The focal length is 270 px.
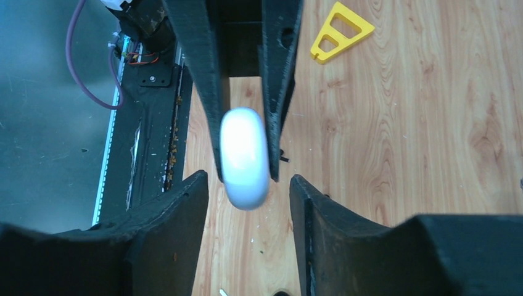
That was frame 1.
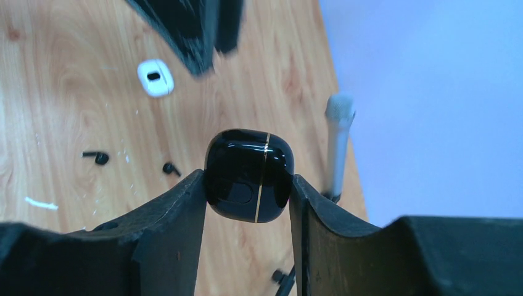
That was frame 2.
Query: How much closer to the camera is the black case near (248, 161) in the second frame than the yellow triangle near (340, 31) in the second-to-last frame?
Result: 0.418m
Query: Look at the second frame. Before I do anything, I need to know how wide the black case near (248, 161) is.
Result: 0.042m
